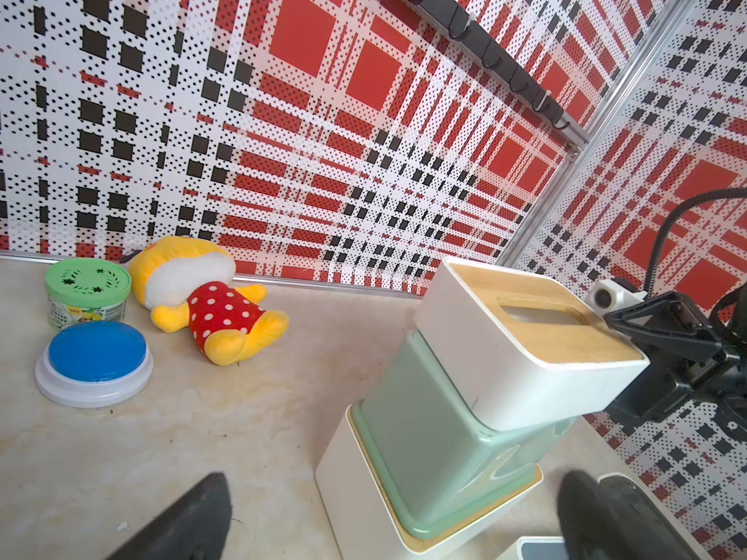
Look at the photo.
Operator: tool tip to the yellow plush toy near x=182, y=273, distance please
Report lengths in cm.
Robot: 40.6 centimeters
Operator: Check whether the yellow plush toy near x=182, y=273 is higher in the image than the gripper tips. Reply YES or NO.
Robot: YES
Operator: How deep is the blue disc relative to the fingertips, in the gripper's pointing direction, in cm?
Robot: 20.7 centimeters
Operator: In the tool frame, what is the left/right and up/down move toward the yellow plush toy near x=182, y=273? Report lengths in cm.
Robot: 25.2 centimeters to the left; 6.9 centimeters down
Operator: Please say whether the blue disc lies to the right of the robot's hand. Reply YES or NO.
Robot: NO
